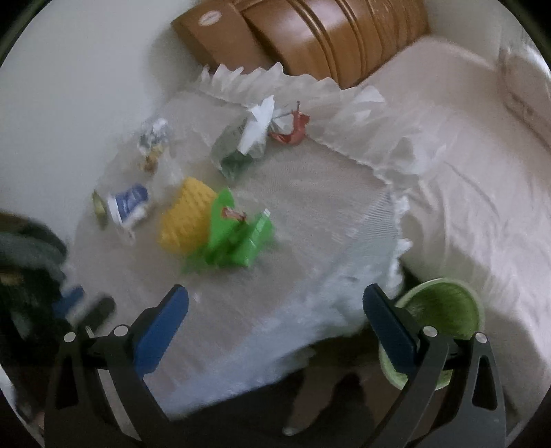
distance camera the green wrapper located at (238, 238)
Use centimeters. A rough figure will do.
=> Approx. 17 cm
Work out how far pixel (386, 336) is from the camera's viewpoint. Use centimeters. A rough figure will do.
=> Approx. 8 cm
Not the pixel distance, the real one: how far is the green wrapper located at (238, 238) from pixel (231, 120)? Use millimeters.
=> Approx. 217 mm
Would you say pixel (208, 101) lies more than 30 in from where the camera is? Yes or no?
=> No
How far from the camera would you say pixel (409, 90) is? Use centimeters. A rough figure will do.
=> Approx. 55 cm
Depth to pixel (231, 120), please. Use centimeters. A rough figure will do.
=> Approx. 29 cm
